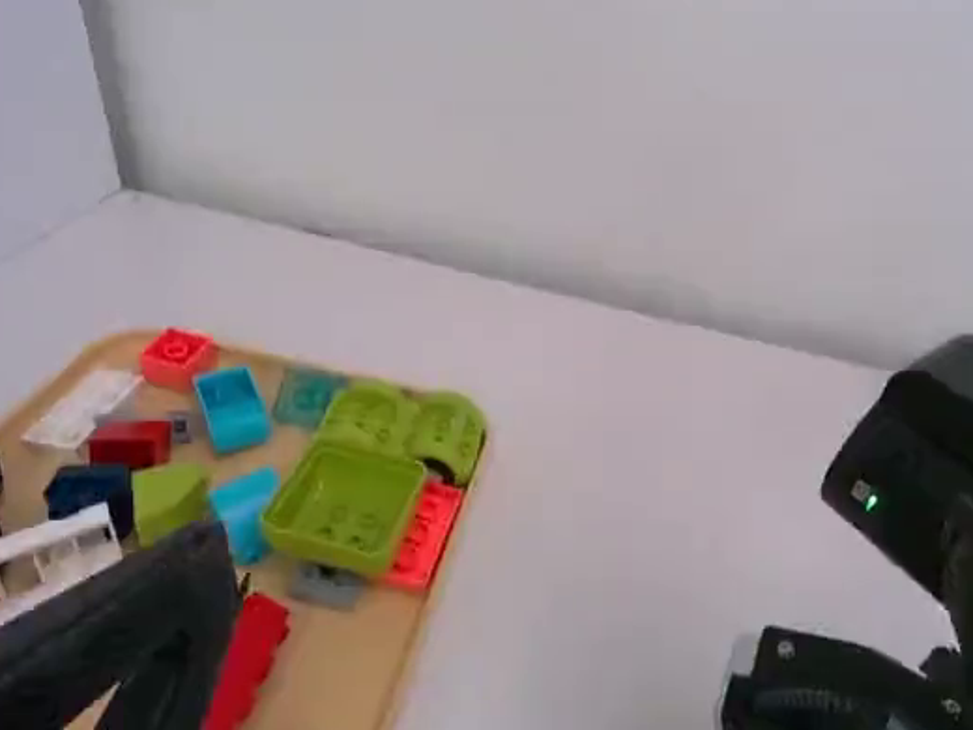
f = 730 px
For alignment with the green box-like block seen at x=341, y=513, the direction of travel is left.
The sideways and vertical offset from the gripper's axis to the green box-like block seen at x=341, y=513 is 130 millimeters to the left and 201 millimeters down.
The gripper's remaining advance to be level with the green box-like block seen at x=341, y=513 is 220 millimeters.
